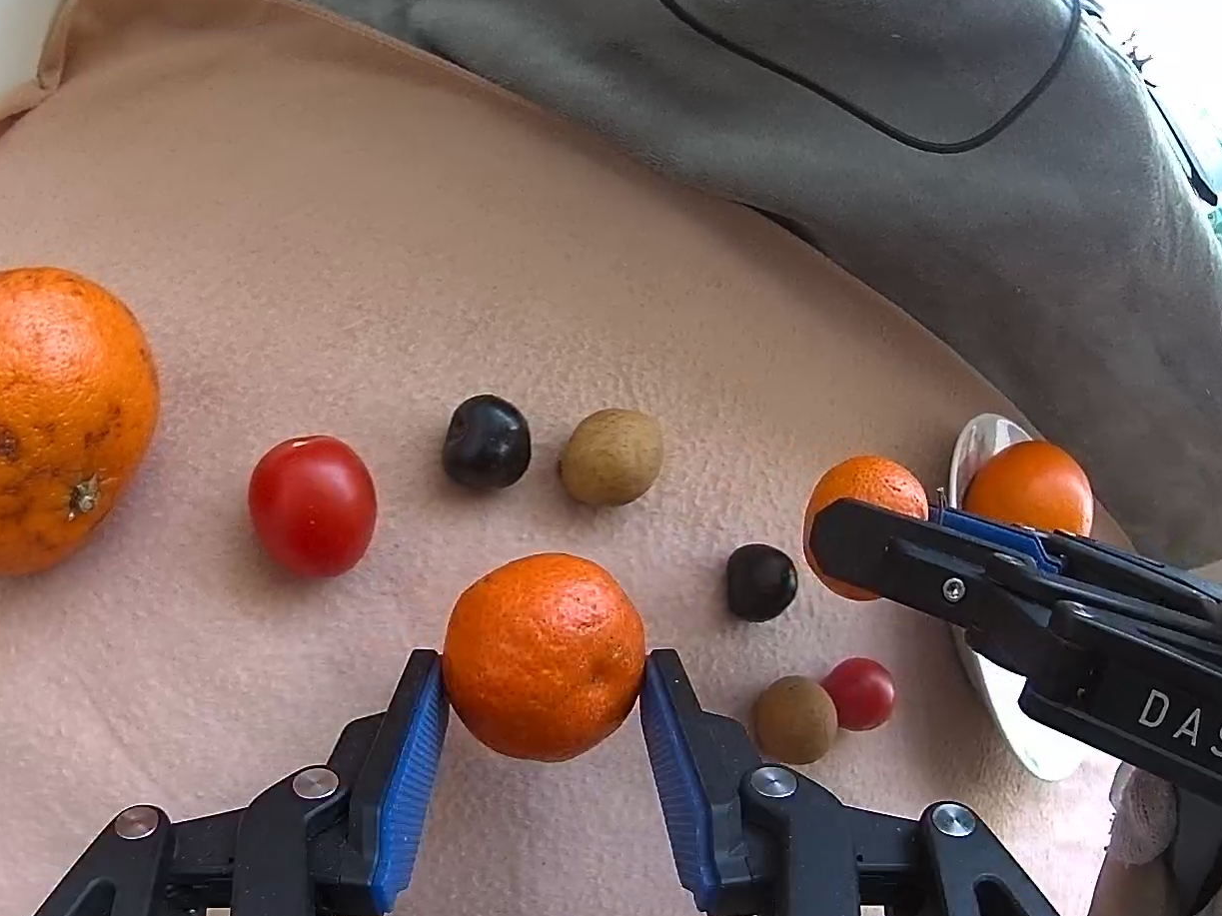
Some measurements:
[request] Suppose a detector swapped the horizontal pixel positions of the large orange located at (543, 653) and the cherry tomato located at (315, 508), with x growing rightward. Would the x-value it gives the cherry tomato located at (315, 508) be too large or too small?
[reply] too large
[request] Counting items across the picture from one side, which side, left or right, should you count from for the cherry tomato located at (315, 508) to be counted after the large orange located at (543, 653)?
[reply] right
